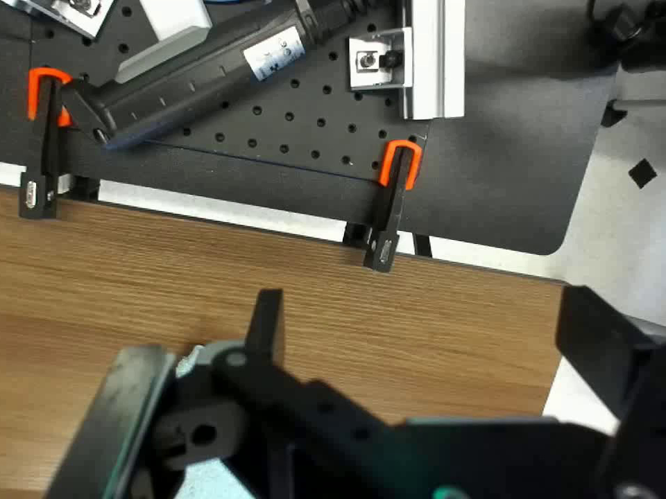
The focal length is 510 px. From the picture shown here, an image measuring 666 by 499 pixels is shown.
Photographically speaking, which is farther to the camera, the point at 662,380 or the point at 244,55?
the point at 244,55

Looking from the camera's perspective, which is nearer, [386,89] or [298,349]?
[386,89]

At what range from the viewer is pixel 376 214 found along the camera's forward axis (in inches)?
16.11

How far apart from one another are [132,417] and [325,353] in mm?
383

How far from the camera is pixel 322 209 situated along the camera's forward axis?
1.400 ft

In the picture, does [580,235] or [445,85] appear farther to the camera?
[580,235]

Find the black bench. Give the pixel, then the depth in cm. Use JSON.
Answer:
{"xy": [284, 165], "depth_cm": 41.2}

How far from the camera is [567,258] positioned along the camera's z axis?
136.4 centimetres

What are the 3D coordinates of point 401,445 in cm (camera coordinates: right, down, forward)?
(1.1, 3.1, 8.0)

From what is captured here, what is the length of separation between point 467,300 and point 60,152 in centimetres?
36.3

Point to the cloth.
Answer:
(210, 479)

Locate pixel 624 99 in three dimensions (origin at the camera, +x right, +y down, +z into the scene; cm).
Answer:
(72.8, -37.6, 126.5)

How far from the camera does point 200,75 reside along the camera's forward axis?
1.093 ft

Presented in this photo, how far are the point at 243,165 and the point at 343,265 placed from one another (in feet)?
0.397

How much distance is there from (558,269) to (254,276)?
3.777ft

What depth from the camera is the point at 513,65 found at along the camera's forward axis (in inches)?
16.24

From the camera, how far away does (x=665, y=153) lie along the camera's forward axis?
130.9 cm

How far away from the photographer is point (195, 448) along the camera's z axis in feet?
0.340

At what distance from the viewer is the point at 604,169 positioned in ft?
4.284
